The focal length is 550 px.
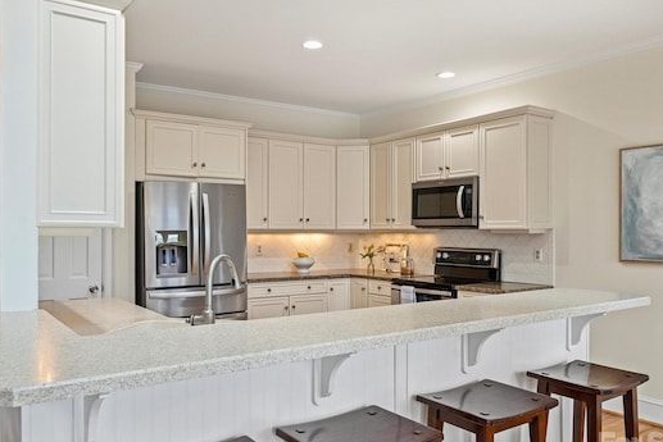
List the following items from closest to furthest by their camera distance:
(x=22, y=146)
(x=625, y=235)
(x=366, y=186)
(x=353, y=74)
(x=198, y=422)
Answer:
1. (x=198, y=422)
2. (x=22, y=146)
3. (x=625, y=235)
4. (x=353, y=74)
5. (x=366, y=186)

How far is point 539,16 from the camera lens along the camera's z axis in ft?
11.0

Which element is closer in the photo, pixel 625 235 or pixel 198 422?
pixel 198 422

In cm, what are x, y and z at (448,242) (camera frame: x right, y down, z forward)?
(113, 21, 529)

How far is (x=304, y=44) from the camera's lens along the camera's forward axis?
386 cm

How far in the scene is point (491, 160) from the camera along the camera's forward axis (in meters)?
4.49

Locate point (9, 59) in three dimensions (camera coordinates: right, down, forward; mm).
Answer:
(-1233, -618, 2079)

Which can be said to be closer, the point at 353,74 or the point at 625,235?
the point at 625,235

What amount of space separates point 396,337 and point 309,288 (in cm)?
374

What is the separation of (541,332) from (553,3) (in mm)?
1886

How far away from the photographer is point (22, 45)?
2.10 metres

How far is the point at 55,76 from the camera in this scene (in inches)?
88.2

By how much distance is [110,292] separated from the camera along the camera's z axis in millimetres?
3937

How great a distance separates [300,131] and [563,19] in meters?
3.11

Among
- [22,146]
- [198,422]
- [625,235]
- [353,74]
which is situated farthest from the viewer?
[353,74]

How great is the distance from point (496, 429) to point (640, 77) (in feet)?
10.3

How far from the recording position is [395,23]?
3.47 meters

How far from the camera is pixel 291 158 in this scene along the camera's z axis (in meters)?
5.52

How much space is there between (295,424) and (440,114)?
13.9 ft

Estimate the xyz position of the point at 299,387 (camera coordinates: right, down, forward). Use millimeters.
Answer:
(-103, 536, 1738)

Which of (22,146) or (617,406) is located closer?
(22,146)

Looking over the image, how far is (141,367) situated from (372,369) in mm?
924

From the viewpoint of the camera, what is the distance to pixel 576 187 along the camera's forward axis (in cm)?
426
